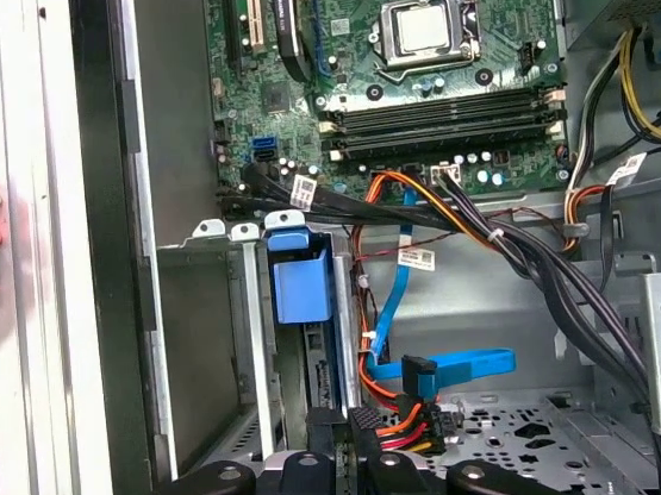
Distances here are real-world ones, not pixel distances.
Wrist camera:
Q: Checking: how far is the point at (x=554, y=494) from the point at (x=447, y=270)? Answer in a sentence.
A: The point at (x=447, y=270) lies at a distance from the point at (x=554, y=494) of about 26.0 cm.
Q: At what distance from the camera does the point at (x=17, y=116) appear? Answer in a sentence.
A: The photo places the point at (x=17, y=116) at a depth of 39.9 cm.
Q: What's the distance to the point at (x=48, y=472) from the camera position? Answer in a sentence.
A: The point at (x=48, y=472) appears at a camera distance of 39.4 cm.
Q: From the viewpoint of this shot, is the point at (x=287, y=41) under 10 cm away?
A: No.
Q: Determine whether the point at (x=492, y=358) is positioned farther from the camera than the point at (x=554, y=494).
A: Yes.
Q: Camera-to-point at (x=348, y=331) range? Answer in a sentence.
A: The z-distance from the camera to the point at (x=348, y=331) is 21.4 cm.
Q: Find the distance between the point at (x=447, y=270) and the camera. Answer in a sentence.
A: Along the camera's viewing axis, the point at (x=447, y=270) is 35.5 cm out.
